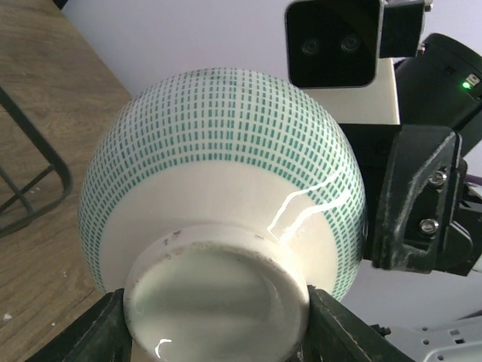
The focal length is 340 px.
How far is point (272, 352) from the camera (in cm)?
9.2
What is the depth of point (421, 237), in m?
0.125
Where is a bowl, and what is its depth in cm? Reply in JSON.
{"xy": [223, 201], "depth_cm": 8.8}
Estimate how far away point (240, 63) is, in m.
0.618
